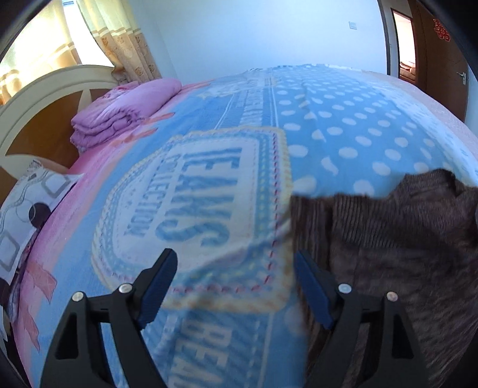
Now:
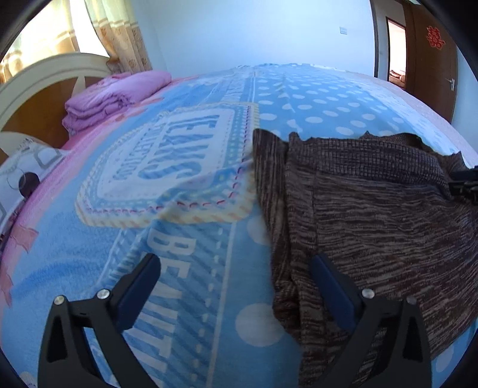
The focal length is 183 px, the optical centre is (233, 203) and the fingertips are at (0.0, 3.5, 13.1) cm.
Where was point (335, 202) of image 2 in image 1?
[373, 287]
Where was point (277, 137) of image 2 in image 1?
[318, 204]
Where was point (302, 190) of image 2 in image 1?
[345, 278]
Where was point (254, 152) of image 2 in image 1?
[293, 228]
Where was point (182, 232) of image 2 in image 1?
[216, 319]
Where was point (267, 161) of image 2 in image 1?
[308, 241]
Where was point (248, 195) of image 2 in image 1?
[285, 279]
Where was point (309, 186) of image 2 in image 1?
[352, 270]
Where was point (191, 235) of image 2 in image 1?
[226, 324]
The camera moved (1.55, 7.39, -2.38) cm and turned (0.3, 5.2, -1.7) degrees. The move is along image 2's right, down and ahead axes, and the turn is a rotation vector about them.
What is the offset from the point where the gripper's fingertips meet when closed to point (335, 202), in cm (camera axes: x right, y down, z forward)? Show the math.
In image 1: (373, 287)
Lens distortion: too large to triangulate
Depth by eye ≈ 13.6 cm
Right of the camera ≈ 8.5 cm
Down from the camera ≈ -0.1 cm
Offset = (right, down, depth) − fingertips = (8.5, -0.1, 13.6) − (0.0, 3.5, 13.1) = (8.5, -3.6, 0.5) cm
Between the fingers? no
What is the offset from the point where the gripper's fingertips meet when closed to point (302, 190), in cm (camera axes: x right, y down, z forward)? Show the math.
In image 1: (345, 278)
Lens distortion: too large to triangulate
Depth by eye ≈ 14.4 cm
Right of the camera ≈ 5.7 cm
Down from the camera ≈ -1.0 cm
Offset = (right, down, depth) − fingertips = (5.7, -1.0, 14.4) − (0.0, 3.5, 13.1) = (5.7, -4.5, 1.3) cm
Between the fingers? no
